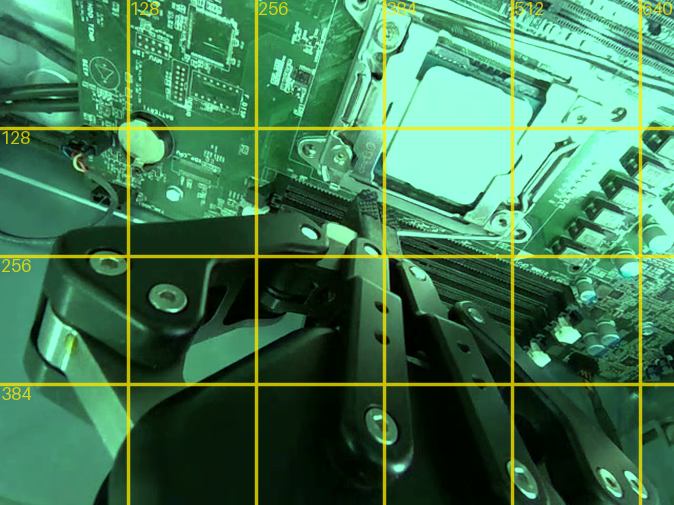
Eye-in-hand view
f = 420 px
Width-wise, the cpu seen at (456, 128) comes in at 4.3 centimetres.
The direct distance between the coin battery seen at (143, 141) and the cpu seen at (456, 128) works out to 12.3 centimetres.
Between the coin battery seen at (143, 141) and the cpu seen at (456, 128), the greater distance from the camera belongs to the coin battery.
